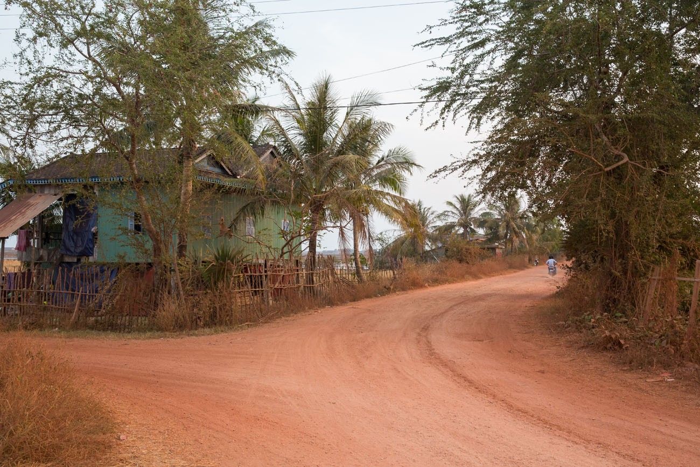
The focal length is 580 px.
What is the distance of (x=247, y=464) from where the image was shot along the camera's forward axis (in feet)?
16.6

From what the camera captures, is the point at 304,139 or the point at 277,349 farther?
the point at 304,139

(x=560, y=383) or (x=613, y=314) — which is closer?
(x=560, y=383)

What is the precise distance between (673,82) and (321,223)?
1204 centimetres

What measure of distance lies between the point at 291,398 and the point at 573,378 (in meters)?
4.00

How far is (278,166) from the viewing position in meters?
19.8

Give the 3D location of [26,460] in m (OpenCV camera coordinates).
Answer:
(-2.52, 1.77, 4.53)

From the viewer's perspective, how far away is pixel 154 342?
12.1 metres

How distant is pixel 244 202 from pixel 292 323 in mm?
7341

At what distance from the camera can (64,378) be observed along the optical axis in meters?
6.19

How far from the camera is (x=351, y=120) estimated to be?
66.1 ft

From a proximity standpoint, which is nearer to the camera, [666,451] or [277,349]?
[666,451]

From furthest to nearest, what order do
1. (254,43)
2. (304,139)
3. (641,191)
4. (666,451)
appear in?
(304,139), (254,43), (641,191), (666,451)

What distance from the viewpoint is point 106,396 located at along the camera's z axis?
23.6 feet

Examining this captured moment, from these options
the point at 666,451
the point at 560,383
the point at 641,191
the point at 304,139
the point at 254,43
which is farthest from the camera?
the point at 304,139

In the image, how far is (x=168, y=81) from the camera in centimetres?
1147

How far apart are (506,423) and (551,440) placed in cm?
63

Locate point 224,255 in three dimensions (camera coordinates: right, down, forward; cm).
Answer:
(-307, 53, 1418)

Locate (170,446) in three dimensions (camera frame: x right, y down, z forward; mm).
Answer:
(-1692, 2015, 5488)

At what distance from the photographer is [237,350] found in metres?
10.8

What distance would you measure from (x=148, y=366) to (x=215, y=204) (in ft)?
33.9

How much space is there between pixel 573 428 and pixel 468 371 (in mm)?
2738

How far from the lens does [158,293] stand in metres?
13.9
